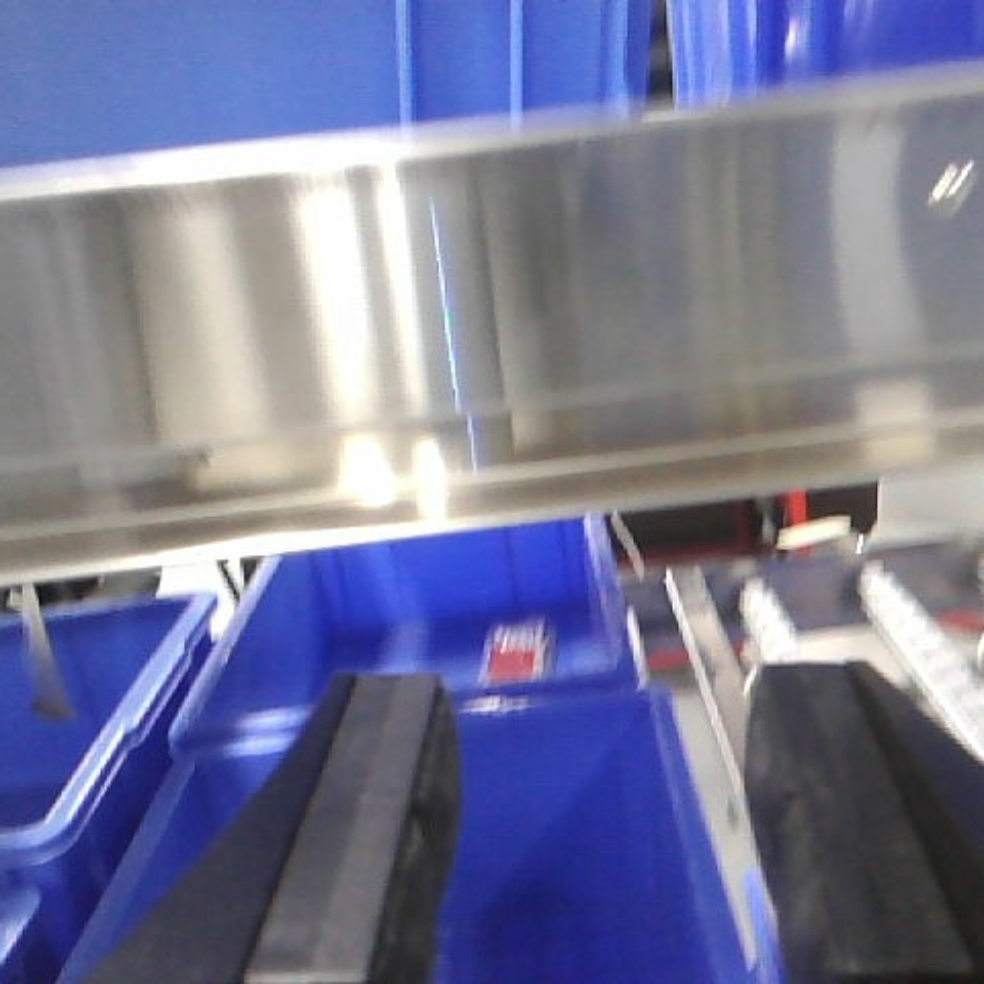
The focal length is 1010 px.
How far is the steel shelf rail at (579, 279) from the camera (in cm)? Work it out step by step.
True span ≈ 10.1 cm
Edge pixels: (561, 128), (606, 505)
Span in pixels = √((606 − 561)² + (505 − 128)²) = 380 px
Depth = focal length × true span / span in pixels = 1010 × 10.1 / 380 = 26.8 cm
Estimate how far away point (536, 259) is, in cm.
25.4
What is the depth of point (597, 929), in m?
0.767
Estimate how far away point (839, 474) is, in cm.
28.3
